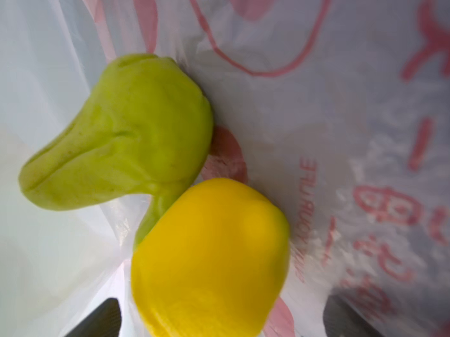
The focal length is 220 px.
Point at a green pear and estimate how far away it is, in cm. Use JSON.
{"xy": [124, 133], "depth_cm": 8.8}
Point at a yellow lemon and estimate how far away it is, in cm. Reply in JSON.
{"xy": [211, 269], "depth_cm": 7.9}
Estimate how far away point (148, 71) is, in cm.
8.9
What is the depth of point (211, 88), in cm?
9.9
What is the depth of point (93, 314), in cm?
8.3
